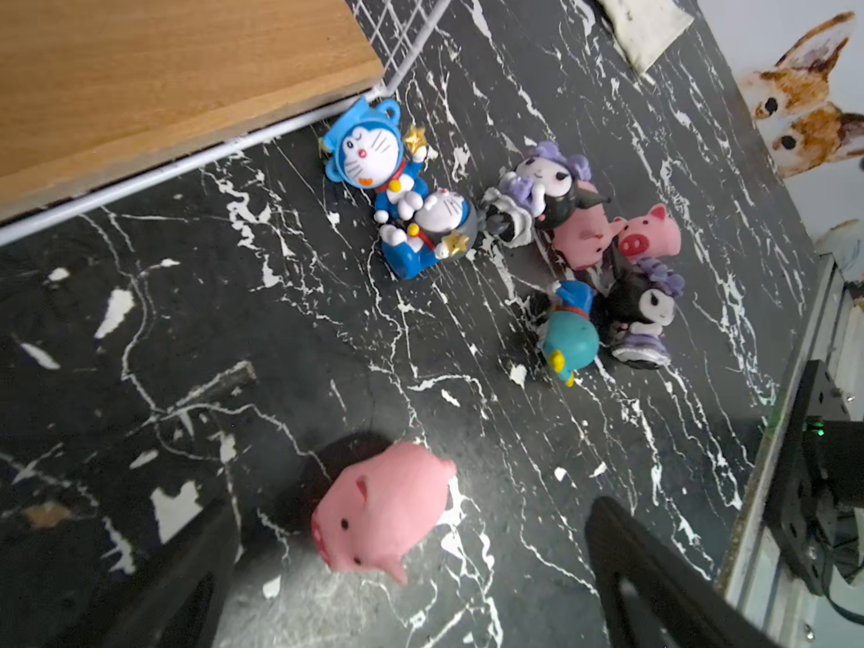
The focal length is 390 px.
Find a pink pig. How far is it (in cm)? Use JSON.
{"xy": [382, 506], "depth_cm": 12.2}
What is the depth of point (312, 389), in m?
0.145
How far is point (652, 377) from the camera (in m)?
0.253
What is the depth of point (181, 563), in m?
0.072
